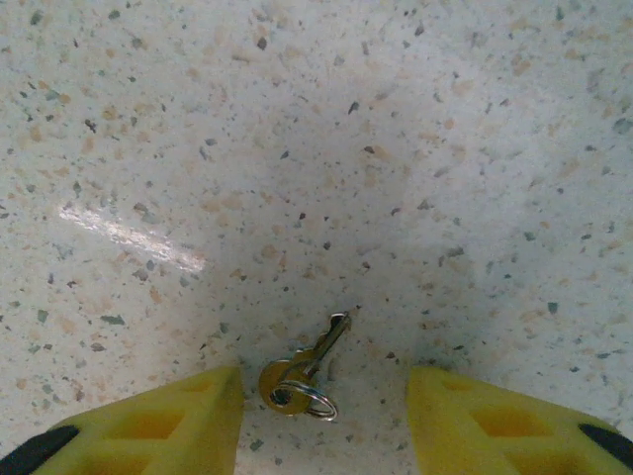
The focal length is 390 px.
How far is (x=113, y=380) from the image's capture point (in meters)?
0.10

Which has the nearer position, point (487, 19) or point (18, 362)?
point (487, 19)

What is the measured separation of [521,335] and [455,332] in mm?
15

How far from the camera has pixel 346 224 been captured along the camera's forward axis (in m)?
0.09

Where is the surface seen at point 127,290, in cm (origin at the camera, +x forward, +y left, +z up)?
(9.2, 4.5, -1.2)

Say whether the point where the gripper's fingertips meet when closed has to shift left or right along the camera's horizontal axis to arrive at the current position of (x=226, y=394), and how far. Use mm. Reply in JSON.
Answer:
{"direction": "left", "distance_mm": 21}

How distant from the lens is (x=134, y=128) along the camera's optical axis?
8.2cm

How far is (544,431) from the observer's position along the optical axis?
0.206 ft

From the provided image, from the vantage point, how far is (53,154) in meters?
0.08

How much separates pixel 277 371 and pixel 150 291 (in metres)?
0.04

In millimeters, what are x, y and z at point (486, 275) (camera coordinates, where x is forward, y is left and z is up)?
(86, -37, -8)

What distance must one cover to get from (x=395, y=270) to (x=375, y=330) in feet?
0.05

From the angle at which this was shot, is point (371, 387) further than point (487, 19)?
Yes

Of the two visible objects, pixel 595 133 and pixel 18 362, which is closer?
pixel 595 133

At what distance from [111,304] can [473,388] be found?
0.275 feet

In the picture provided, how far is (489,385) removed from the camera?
0.256 feet

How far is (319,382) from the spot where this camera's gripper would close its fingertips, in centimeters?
0.2

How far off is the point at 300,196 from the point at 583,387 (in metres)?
0.08

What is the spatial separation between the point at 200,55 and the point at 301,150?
28mm

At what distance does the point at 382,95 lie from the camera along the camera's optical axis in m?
0.08

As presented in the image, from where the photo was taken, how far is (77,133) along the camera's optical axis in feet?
0.27

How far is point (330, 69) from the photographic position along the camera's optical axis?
77mm

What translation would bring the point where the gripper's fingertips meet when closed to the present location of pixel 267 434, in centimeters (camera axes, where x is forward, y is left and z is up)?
(0.7, 1.4, -1.5)

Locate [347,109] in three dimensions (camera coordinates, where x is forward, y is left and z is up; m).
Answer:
(0.079, -0.006, 0.027)
